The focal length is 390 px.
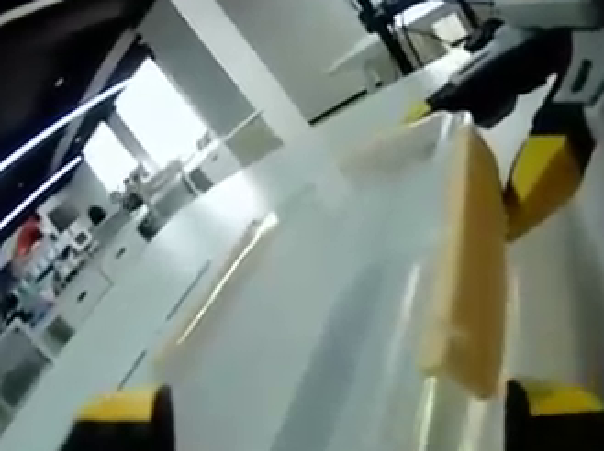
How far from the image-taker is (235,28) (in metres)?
4.354

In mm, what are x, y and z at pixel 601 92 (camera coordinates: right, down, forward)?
(130, -58, 124)

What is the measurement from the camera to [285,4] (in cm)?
441.4

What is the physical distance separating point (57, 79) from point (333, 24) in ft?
11.603

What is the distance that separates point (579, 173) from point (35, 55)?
173.04 inches

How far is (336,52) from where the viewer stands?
4.573 metres

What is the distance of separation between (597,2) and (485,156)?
0.112m

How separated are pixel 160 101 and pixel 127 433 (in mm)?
5987

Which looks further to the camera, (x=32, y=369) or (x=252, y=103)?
(x=252, y=103)

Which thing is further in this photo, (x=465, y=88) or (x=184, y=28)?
(x=184, y=28)

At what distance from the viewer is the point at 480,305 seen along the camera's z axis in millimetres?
94

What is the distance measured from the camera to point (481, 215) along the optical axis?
0.115 metres

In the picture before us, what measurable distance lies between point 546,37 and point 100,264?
2.626 metres

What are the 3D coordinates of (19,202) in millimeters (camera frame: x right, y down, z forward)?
(-4765, -321, 5209)

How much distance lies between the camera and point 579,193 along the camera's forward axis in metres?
0.188

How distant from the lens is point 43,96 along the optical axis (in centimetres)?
383.8

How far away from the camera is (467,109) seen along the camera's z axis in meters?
0.221

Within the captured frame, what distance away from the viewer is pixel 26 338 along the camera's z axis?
1597mm

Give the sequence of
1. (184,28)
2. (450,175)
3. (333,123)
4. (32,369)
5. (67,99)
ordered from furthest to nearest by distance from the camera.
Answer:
(67,99), (184,28), (32,369), (333,123), (450,175)

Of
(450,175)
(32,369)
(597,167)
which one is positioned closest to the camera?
(450,175)

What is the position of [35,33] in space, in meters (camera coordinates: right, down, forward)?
(-2.584, -1.757, 2.688)

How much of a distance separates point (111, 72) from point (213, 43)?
205.4 centimetres

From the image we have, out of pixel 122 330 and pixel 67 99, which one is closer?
pixel 122 330
